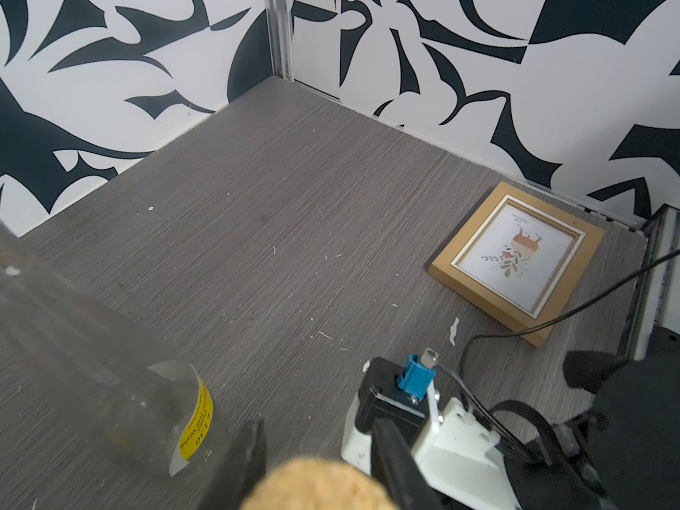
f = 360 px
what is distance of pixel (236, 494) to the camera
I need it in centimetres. 7.0 centimetres from the camera.
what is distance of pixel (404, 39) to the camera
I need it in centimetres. It's roughly 61.3 centimetres from the lens.
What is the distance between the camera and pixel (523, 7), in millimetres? 497 millimetres.
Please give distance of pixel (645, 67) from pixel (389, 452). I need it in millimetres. Roughly 593 millimetres.
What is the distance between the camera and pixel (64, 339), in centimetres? Estimated at 15.7 centimetres.
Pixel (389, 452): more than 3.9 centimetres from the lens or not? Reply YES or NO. YES
